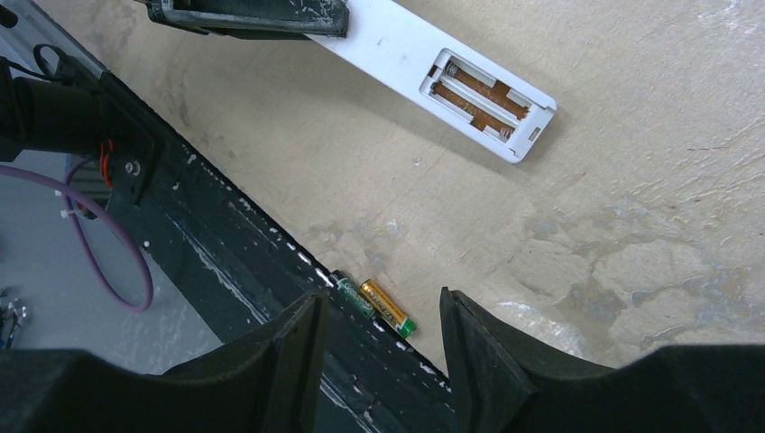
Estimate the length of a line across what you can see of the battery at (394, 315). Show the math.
Real span ≈ 4.3 cm
Opposite edges: (363, 283), (411, 333)
Span in pixels = √((411 - 363)² + (333 - 283)²) = 69 px
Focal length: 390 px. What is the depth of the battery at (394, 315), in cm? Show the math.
Distance = focal length · real span / span in pixels = 390 · 4.3 / 69 = 24.3 cm
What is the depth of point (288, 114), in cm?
28.2
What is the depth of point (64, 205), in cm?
43.8
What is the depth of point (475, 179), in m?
0.218
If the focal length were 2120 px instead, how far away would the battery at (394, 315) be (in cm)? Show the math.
Distance = focal length · real span / span in pixels = 2120 · 4.3 / 69 = 132.1 cm
